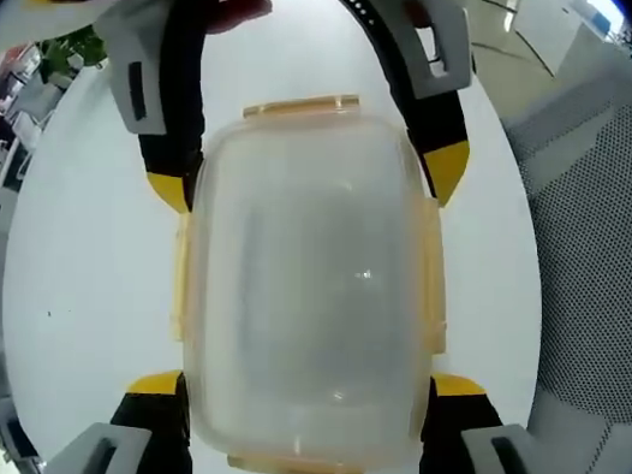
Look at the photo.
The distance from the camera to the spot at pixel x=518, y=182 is 7in.
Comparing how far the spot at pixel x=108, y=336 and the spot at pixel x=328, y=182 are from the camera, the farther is the spot at pixel x=108, y=336.
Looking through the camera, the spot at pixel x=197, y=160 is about 4in away.
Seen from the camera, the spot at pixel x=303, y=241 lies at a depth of 6in.
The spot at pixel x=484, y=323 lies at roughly 6in from the camera.
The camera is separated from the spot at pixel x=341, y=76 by 9in.
